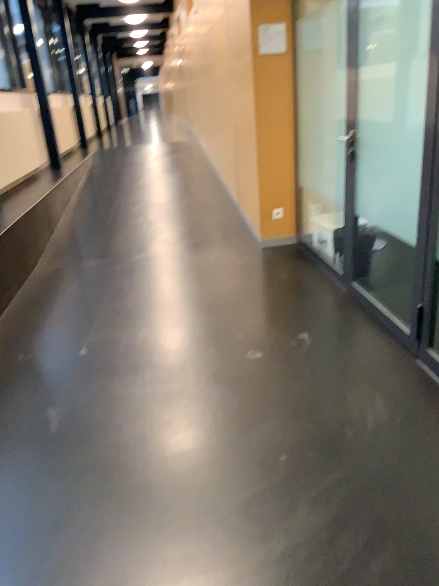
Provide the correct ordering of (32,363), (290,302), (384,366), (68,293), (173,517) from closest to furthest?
(173,517), (384,366), (32,363), (290,302), (68,293)

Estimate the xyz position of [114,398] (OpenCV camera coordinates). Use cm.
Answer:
(-51, 54, 236)

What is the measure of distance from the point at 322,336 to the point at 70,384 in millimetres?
1414

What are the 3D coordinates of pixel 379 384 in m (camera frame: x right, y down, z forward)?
(0.76, 0.46, 2.30)

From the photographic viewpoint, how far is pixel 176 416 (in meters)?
2.18

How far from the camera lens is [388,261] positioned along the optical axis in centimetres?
356

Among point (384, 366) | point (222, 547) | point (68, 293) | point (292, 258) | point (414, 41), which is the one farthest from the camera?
point (292, 258)

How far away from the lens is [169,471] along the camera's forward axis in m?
1.86

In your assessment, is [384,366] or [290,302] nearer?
[384,366]

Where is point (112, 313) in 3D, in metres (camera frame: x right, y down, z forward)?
(-0.73, 0.19, 3.35)

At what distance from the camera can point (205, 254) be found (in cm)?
440

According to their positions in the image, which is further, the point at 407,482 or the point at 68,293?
the point at 68,293

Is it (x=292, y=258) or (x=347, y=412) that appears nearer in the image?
(x=347, y=412)

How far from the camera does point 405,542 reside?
1492 millimetres

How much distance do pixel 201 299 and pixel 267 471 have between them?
1.76m

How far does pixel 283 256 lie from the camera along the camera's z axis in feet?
13.9

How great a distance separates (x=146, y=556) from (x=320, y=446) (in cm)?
78

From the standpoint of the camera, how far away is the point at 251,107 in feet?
12.9

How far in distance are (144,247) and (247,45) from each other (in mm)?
2000

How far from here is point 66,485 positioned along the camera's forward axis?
183cm

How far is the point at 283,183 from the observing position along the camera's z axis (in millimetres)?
4195

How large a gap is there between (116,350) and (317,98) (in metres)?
2.59

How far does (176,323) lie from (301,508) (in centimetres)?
167
